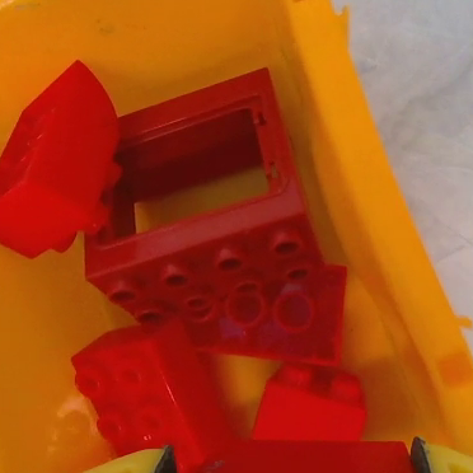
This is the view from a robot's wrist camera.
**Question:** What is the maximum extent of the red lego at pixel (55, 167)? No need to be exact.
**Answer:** 5 cm or so.

